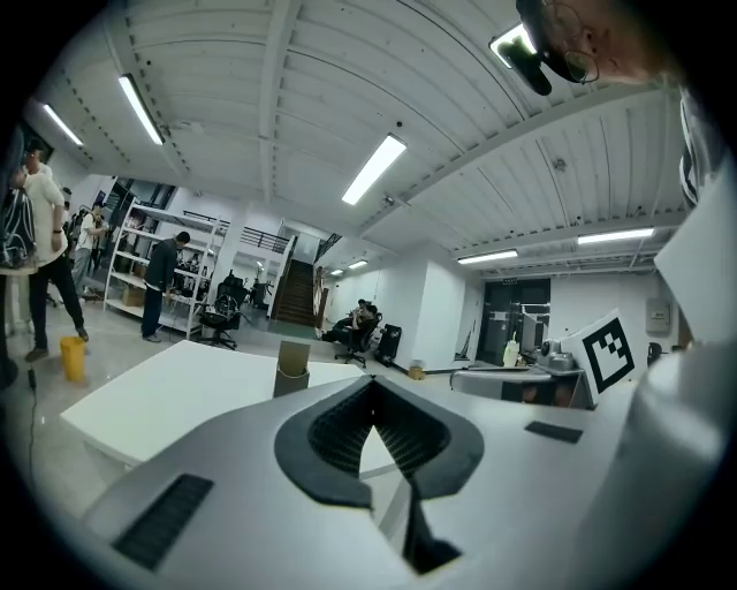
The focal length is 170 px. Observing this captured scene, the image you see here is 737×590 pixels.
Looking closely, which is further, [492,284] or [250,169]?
[492,284]

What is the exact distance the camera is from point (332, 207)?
10.264 feet

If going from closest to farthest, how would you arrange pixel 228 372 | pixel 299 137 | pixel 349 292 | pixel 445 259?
pixel 228 372 < pixel 299 137 < pixel 445 259 < pixel 349 292

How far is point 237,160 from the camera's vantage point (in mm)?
1965

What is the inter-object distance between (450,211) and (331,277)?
403.5cm

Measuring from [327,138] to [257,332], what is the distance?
3259 mm

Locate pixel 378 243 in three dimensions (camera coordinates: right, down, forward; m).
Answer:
(0.212, -1.200, 4.124)

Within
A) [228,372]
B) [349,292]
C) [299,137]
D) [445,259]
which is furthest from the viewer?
[349,292]

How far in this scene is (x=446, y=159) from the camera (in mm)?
1595

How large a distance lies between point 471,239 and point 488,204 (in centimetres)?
107.0

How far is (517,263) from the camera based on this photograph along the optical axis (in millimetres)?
3279

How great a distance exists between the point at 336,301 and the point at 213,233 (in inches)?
176.50

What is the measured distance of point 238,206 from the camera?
2633 millimetres

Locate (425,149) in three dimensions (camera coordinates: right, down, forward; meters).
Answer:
(0.612, -1.577, 1.537)

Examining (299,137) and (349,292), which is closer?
(299,137)

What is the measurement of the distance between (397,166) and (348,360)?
3247mm

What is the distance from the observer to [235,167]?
6.926 ft

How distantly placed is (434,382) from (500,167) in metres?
3.557

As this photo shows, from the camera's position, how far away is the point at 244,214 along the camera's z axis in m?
2.696

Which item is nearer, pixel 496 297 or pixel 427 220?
pixel 427 220

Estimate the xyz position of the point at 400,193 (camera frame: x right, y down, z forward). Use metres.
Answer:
(0.456, -1.492, 2.363)

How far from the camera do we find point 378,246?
3960mm

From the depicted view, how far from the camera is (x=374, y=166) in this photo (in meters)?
1.529
